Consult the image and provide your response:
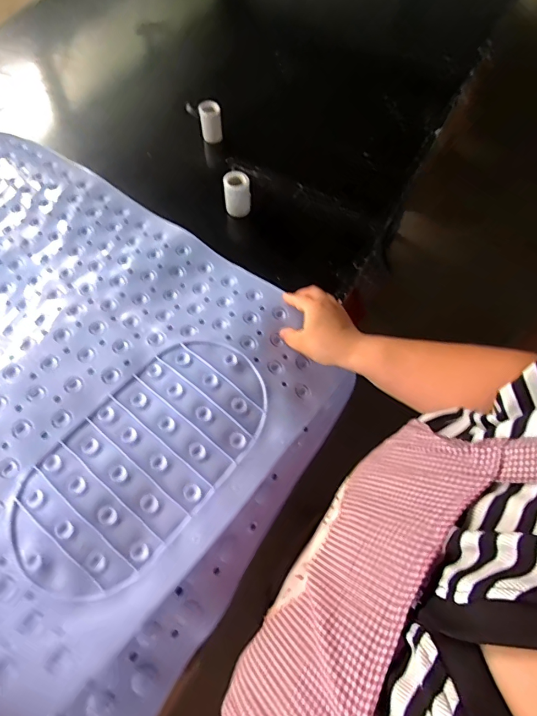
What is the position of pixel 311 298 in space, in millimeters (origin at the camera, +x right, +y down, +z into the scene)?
(59, -82, 584)

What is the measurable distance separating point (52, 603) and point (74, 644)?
0.167 feet

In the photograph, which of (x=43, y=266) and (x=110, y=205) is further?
(x=110, y=205)

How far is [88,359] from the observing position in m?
0.56

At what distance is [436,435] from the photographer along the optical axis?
13.00 inches

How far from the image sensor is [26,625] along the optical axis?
1.366ft

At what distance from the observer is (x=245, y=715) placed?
27.2cm

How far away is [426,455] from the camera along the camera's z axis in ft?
1.05

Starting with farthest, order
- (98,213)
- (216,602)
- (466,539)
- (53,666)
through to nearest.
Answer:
(98,213) > (216,602) > (53,666) > (466,539)

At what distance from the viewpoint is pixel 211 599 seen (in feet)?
1.58

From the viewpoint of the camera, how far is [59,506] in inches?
18.45

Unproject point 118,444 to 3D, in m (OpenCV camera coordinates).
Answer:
(-0.179, 0.103, 0.505)

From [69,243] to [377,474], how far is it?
1.980 feet

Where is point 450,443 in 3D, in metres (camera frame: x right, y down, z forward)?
(0.133, 0.062, 0.310)

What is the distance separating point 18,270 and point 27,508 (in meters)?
0.38

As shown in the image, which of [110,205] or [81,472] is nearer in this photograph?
[81,472]

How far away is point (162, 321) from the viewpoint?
605mm

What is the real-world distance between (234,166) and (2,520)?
738 mm

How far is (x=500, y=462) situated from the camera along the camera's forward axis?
268 millimetres

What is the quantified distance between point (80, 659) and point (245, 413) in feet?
0.97

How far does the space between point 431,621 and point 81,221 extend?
73.3 centimetres

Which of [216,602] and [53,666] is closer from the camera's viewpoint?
[53,666]

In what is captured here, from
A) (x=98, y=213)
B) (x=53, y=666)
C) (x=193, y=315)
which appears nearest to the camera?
(x=53, y=666)
